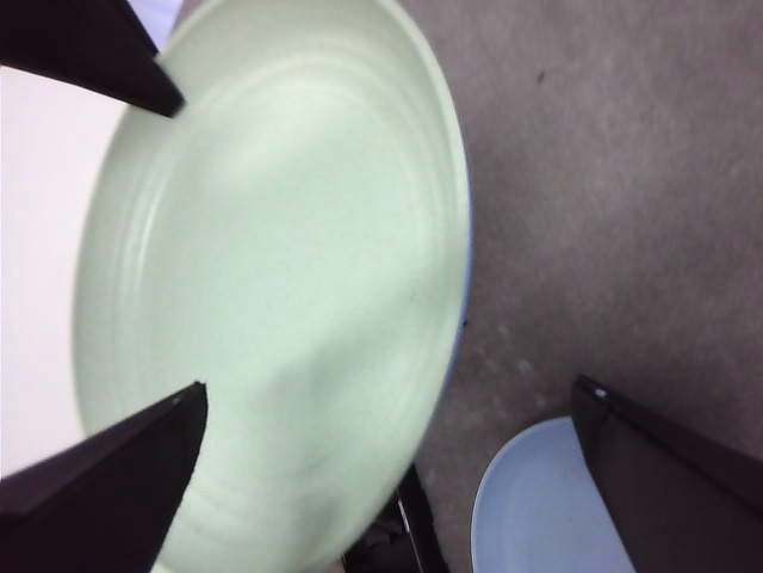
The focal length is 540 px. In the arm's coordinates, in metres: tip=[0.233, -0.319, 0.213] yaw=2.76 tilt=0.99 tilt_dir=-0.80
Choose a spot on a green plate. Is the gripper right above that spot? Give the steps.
Green plate: pixel (274, 257)
Where the gripper would land: (420, 391)
Offset right in the image ≈ -0.084 m
Offset up in the image ≈ 0.037 m
Image right, in the arm's axes = (cos(yaw), sin(yaw)) = (cos(2.76), sin(2.76)) = (-0.928, 0.372)
Image up, in the arm's axes = (-sin(yaw), cos(yaw)) = (-0.372, -0.928)
Move = offset right × image right + offset up × image up = -0.084 × (-0.928, 0.372) + 0.037 × (-0.372, -0.928) = (0.064, -0.066) m
Goal = tip + move = (0.233, -0.319) + (0.064, -0.066) = (0.297, -0.385) m
Distance to move = √(0.064² + (-0.066)²) = 0.092 m
Lined up (within 0.02 m)? 0.092 ≥ 0.02, so no
